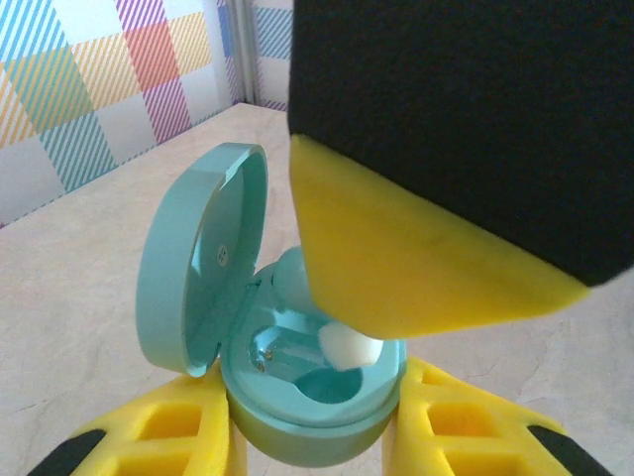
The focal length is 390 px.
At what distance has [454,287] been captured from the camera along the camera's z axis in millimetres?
43

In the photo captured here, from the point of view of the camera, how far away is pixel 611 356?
1.055 ft

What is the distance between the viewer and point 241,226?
0.351 ft

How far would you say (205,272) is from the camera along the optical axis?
86mm

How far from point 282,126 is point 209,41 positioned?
21.8 centimetres

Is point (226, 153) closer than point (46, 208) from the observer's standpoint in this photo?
Yes

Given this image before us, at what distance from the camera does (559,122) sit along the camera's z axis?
0.03m

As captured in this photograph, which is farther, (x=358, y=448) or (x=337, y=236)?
(x=358, y=448)

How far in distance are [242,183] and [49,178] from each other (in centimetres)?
55.0

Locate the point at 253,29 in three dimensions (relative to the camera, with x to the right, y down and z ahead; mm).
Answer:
(-115, -412, 759)

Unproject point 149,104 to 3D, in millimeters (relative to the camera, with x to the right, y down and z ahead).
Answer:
(-268, -222, 638)

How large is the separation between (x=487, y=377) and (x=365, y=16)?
334mm

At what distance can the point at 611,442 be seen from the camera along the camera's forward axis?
10.58 inches

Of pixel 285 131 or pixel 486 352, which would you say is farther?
pixel 285 131

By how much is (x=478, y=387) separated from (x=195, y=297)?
290mm

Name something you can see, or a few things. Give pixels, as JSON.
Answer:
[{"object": "open charging case", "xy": [193, 269]}]

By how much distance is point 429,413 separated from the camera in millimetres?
67

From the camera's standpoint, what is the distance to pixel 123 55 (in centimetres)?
57.5
